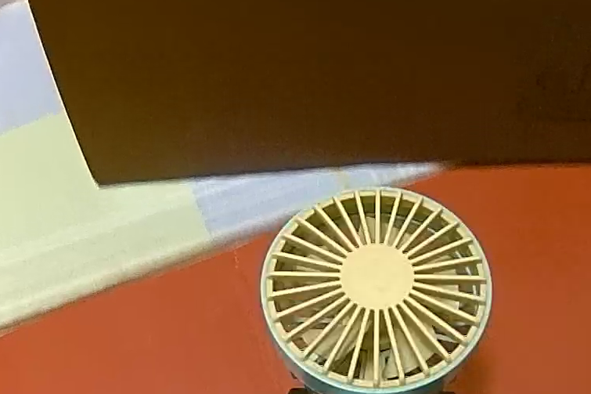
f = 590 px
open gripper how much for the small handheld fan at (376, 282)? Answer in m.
0.060 m.
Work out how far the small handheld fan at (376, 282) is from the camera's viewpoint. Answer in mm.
153 mm.
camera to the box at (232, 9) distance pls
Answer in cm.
20.7 cm.
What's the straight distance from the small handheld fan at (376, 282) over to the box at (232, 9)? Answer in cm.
12.8 cm.
